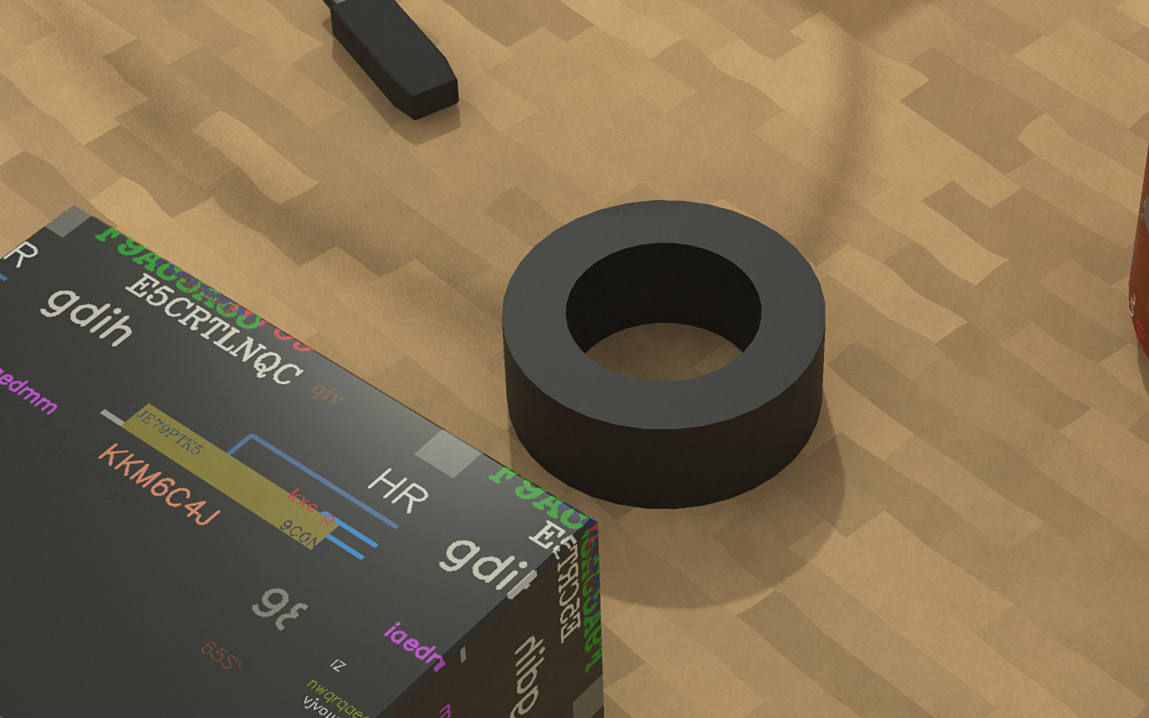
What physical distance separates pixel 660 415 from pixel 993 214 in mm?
90

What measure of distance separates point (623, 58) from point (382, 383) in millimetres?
93

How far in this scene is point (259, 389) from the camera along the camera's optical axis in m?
0.434

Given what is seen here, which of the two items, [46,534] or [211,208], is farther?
[211,208]

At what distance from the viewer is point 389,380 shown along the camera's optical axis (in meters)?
0.523

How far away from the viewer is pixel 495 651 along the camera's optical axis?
40.9 centimetres

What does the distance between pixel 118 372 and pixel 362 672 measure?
66mm

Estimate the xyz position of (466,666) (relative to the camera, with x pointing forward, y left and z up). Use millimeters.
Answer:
(405, 14, -40)

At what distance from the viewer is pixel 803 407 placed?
502 millimetres

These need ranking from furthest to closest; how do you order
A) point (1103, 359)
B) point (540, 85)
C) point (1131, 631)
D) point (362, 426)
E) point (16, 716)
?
point (540, 85) → point (1103, 359) → point (1131, 631) → point (362, 426) → point (16, 716)

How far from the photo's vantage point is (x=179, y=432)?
0.428 metres

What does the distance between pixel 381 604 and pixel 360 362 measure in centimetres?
12.5

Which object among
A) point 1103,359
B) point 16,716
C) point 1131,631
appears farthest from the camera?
point 1103,359

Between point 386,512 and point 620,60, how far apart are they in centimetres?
18.2

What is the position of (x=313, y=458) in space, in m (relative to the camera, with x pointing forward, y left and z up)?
(0.424, 0.036, -0.014)

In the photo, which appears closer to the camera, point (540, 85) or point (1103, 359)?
point (1103, 359)

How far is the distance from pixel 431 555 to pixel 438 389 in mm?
112

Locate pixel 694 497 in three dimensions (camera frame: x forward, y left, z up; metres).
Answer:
(0.500, -0.019, -0.022)

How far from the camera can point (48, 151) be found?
565 millimetres

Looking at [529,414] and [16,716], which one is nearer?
[16,716]

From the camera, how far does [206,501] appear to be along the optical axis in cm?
41.9

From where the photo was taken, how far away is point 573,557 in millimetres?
415

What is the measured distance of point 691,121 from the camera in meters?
0.566
